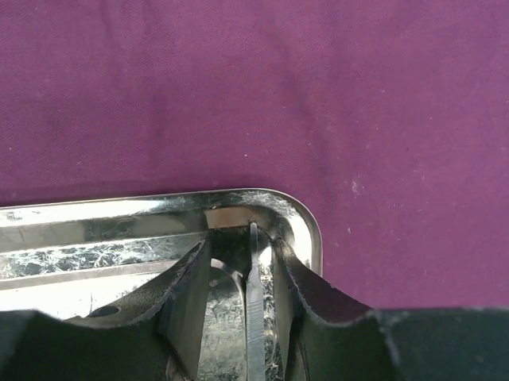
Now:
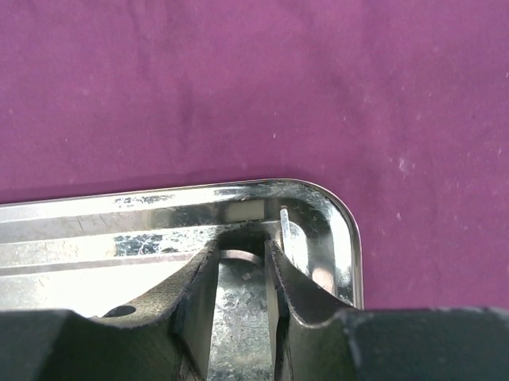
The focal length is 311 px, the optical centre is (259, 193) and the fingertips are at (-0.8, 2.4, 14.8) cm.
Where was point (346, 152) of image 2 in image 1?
[309, 172]
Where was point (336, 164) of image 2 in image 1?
[300, 184]
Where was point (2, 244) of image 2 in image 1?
out of view
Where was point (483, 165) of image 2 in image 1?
[412, 188]
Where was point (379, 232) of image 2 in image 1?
[333, 245]
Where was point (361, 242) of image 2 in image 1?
[322, 250]
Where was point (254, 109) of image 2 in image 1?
[227, 129]
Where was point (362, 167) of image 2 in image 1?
[321, 188]
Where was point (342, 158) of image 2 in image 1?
[306, 177]
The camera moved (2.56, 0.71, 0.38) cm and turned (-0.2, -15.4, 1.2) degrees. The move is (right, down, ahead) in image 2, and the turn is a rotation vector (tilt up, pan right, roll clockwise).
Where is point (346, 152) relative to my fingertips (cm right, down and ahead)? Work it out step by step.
Same point in image 1: (309, 172)
Lens distortion: small
With the camera's turn undone = (309, 172) rotated by (0.2, 15.4, -1.2) degrees = (400, 167)
Shift in x = 400 − 346 = 54 px
Pixels from centre = 400 − 259 = 141 px
Depth = (focal length × move right − pixels from centre × move ahead) / shift = (311 × 2.56 − 141 × 0.38) / 54 = (796.16 − 53.58) / 54 = 742.58 / 54 = 13.8 cm
Right of the camera = (x − centre x) × depth / focal length = (346 − 259) × 13.8 / 311 = 3.9 cm
Down from the camera = (y − centre y) × depth / focal length = (152 − 193) × 13.8 / 311 = -1.8 cm
Offset = (right, down, depth) − fingertips = (3.9, -1.8, 13.8) − (-0.8, 2.4, 14.8) = (4.7, -4.2, -1.0) cm
If I closed now, would that point be between the fingertips? no
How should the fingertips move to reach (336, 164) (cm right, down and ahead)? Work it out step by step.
Same point in image 1: (300, 184)
Lens distortion: small
With the camera's turn undone = (300, 184) rotated by (0.2, 15.4, -1.2) degrees = (390, 180)
Shift in x = 390 − 336 = 54 px
Pixels from centre = 390 − 259 = 131 px
Depth = (focal length × move right − pixels from centre × move ahead) / shift = (311 × 2.56 − 131 × 0.38) / 54 = (796.16 − 49.78) / 54 = 746.38 / 54 = 13.8 cm
Right of the camera = (x − centre x) × depth / focal length = (336 − 259) × 13.8 / 311 = 3.4 cm
Down from the camera = (y − centre y) × depth / focal length = (164 − 193) × 13.8 / 311 = -1.3 cm
Offset = (right, down, depth) − fingertips = (3.4, -1.3, 13.8) − (-0.8, 2.4, 14.8) = (4.2, -3.7, -1.0) cm
If I closed now, would that point be between the fingertips? no
